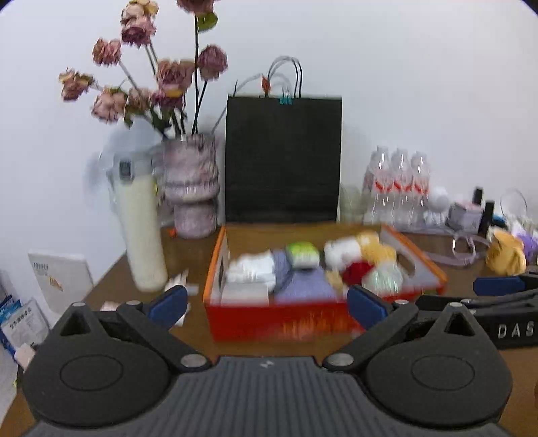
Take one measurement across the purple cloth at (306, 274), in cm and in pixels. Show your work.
Actual size ≈ 8.7 cm
Endpoints: (275, 276), (324, 274)
Apparent size = √((324 - 275)² + (276 - 274)²) = 49 px
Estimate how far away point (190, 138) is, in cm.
49.0
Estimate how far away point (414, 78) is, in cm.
52.3
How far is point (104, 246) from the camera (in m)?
0.73
